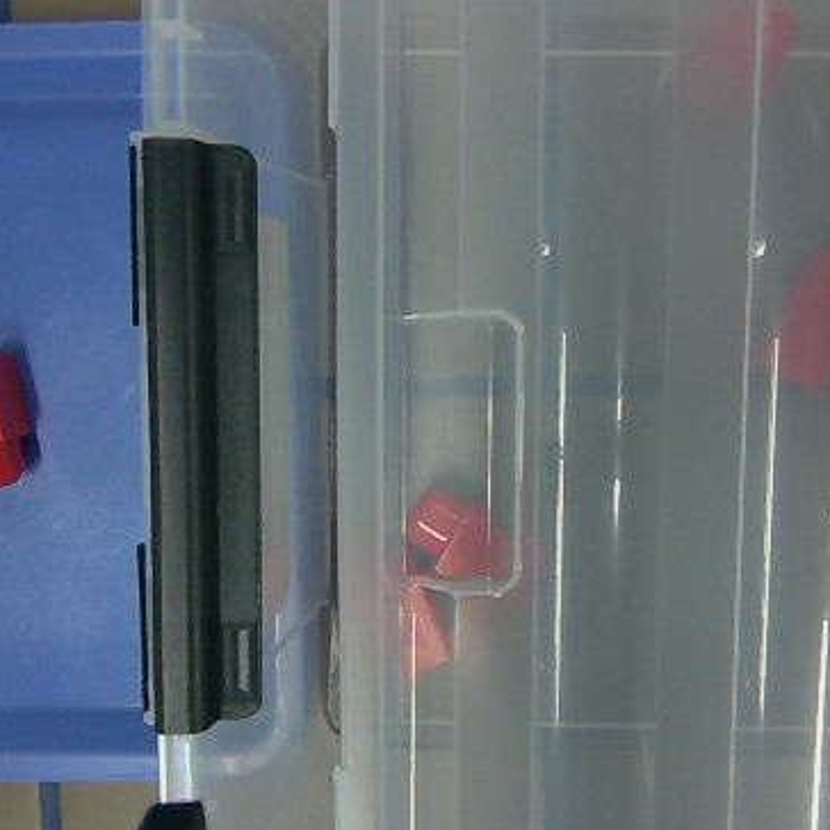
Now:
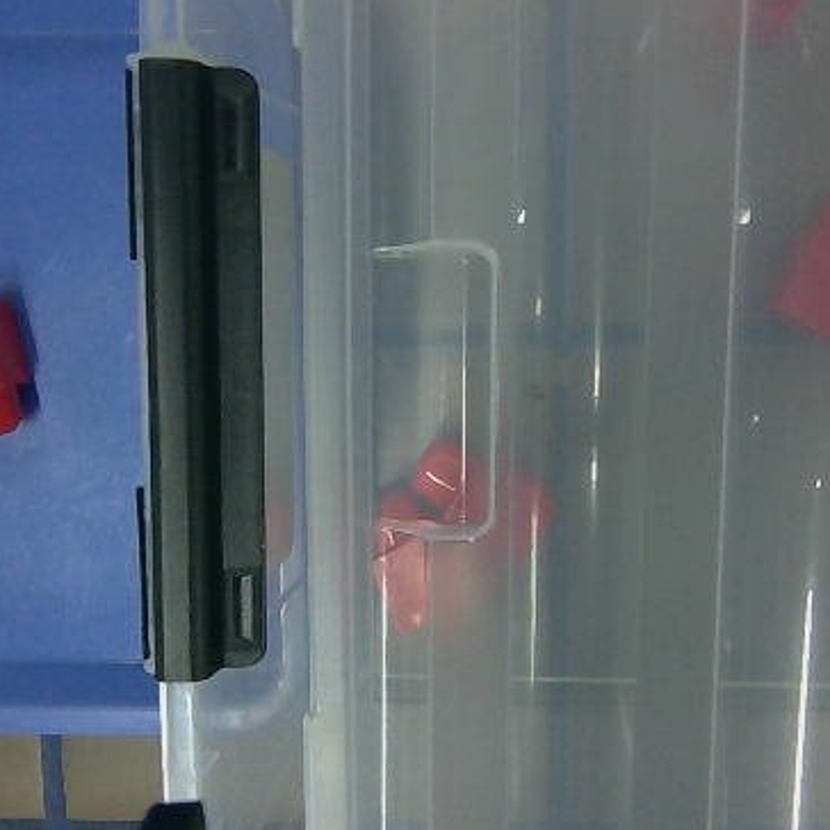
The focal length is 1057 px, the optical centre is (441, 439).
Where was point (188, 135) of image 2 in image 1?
[188, 208]
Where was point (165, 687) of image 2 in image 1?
[164, 739]
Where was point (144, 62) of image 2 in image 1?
[147, 140]
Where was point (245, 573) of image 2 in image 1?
[242, 627]
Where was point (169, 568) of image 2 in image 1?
[169, 623]
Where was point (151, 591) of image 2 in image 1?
[151, 645]
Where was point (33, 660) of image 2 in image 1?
[32, 706]
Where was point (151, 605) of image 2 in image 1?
[151, 659]
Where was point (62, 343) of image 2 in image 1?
[64, 395]
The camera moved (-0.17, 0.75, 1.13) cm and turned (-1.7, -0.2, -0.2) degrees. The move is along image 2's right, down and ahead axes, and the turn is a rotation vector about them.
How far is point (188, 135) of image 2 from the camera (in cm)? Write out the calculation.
Match in image 1: (188, 208)
Lens distortion: small
Corrected for the turn = (188, 208) rotated by (1.7, 0.2, 0.2) degrees = (191, 174)
Shift in y = 174 - 135 = 39 px
Pixels from centre = 174 - 439 = -265 px
Depth = (focal length * move down - pixels from centre * move ahead) / shift = (1057 * 0.75 - (-265) * 1.13) / 39 = (792.75 - (-299.45)) / 39 = 1092.2 / 39 = 28.0 cm
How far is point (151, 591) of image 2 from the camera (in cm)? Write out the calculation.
Match in image 1: (151, 645)
Lens distortion: small
Corrected for the turn = (151, 645) rotated by (1.7, 0.2, 0.2) degrees = (156, 611)
Shift in y = 611 - 591 = 20 px
Pixels from centre = 611 - 439 = 172 px
Depth = (focal length * move down - pixels from centre * move ahead) / shift = (1057 * 0.75 - 172 * 1.13) / 20 = (792.75 - 194.36) / 20 = 598.39 / 20 = 29.9 cm
